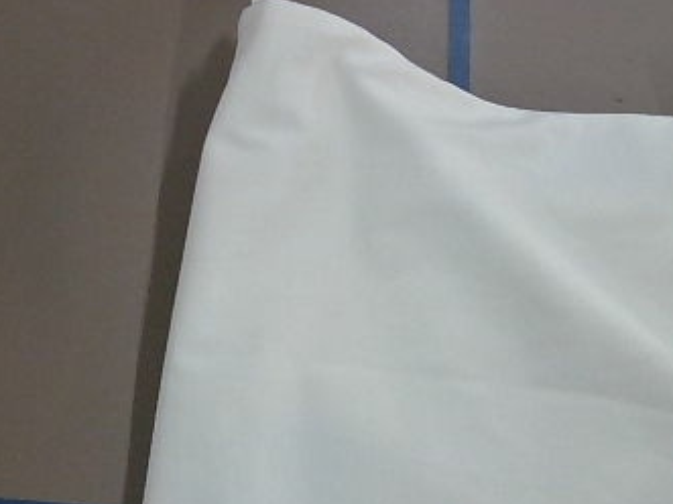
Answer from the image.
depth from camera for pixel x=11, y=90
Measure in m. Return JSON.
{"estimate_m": 0.337}

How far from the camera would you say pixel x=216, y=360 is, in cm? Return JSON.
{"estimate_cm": 33.0}

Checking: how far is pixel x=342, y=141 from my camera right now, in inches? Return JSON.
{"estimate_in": 14.6}

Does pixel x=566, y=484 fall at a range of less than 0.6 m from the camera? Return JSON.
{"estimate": true}

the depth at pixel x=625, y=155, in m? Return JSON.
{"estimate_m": 0.410}

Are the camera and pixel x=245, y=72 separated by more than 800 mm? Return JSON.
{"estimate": false}

